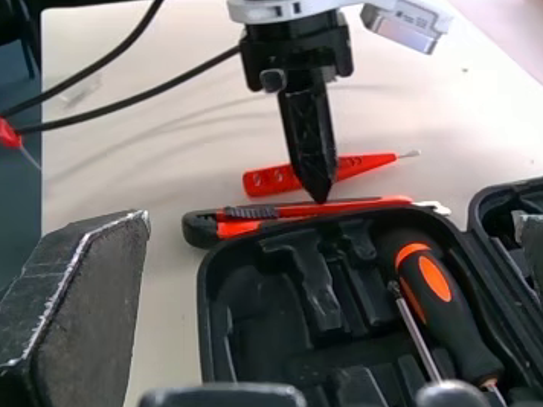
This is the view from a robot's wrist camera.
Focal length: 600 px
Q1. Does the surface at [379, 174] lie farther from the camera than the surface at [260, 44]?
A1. yes

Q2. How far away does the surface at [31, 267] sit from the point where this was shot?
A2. 71 mm

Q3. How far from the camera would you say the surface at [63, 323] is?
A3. 65 mm

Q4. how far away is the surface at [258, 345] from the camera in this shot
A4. 272 mm

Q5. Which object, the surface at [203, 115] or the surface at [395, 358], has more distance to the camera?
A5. the surface at [203, 115]

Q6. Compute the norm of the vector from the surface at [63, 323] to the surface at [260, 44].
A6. 249 mm

